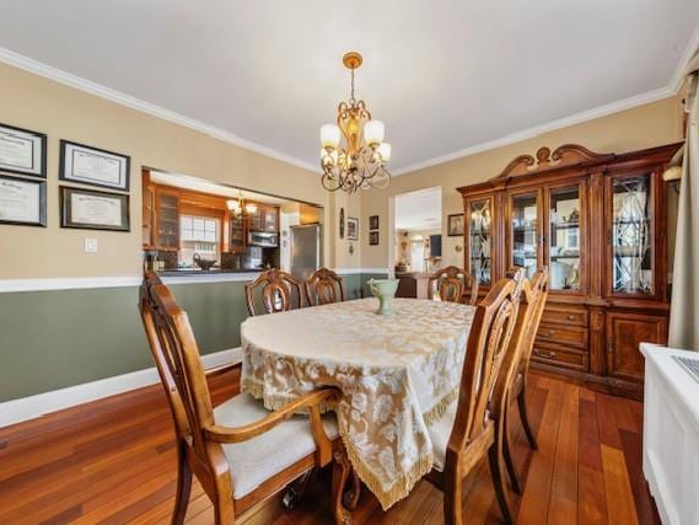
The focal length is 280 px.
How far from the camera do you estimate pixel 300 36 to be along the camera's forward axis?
1685mm

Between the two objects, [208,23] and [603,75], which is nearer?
[208,23]

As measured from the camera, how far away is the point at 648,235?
7.12 feet

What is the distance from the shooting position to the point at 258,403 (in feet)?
3.92

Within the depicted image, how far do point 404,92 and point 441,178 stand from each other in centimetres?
167

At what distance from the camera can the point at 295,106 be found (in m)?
2.45

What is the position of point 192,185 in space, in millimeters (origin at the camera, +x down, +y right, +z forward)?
(-1308, -2647, 4830)

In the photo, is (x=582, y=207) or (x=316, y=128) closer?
(x=582, y=207)

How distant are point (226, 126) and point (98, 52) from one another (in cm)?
104

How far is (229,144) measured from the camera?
9.92ft

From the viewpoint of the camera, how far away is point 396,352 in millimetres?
1074

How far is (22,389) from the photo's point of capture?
1957 mm

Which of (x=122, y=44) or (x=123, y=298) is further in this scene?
(x=123, y=298)

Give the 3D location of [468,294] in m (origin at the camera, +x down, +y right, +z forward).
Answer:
(0.31, 1.17, 2.77)

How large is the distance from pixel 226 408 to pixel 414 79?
7.77ft

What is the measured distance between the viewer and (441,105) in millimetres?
2435

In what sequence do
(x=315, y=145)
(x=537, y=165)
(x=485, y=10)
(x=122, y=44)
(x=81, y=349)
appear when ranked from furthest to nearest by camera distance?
(x=315, y=145), (x=537, y=165), (x=81, y=349), (x=122, y=44), (x=485, y=10)

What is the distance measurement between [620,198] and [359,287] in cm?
316

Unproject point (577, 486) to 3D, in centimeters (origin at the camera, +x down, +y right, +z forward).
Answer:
(105, 107, 132)

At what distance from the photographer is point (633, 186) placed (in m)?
2.24

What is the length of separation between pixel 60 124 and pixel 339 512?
300 cm

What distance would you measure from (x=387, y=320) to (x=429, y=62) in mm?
1732

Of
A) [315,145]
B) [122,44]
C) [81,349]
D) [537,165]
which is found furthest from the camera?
[315,145]
